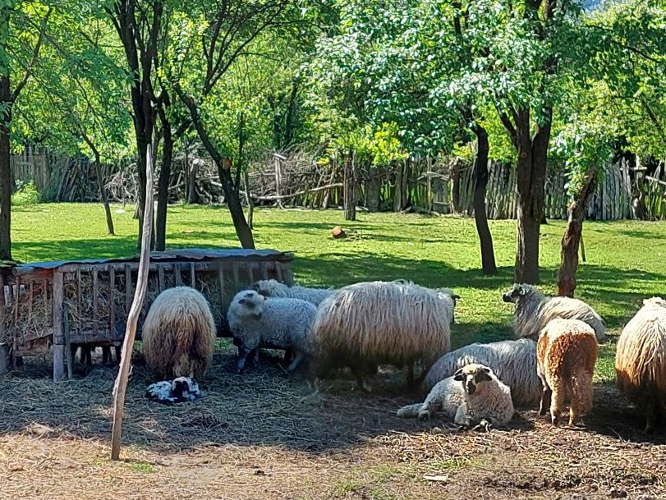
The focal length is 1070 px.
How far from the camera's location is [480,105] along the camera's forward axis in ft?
39.1

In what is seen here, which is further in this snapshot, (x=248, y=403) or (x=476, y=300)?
(x=476, y=300)

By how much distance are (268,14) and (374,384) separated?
9662 mm

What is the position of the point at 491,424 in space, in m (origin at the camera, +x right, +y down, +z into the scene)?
(1.17, 1.28, 7.81)

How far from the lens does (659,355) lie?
7.78 meters

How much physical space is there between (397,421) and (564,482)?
179 centimetres

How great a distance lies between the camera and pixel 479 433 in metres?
7.57

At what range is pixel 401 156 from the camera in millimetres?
16107

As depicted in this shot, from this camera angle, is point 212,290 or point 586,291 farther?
point 586,291

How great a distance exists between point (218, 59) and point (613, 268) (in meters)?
7.46

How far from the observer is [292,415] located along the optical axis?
26.7 feet

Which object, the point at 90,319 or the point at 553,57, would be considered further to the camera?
the point at 553,57

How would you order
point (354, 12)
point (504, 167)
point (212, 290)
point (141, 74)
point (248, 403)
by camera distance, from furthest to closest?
1. point (504, 167)
2. point (141, 74)
3. point (354, 12)
4. point (212, 290)
5. point (248, 403)

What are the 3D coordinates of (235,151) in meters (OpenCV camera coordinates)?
(-1.94, -1.96, 21.44)

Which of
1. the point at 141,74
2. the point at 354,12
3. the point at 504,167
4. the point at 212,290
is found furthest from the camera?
the point at 504,167

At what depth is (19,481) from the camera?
6362 mm

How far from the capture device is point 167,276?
10.2m

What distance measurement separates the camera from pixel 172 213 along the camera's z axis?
100 feet

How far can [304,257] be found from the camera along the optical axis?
19.0m

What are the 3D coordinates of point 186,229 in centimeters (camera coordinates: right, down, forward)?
(-335, -46, 2464)

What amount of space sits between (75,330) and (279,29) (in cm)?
945

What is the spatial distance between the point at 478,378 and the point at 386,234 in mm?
16436

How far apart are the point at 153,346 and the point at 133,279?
1004mm
